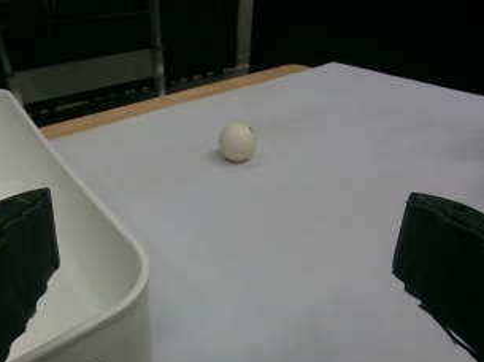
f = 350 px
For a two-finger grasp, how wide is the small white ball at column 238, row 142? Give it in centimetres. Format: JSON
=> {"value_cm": 3.8}
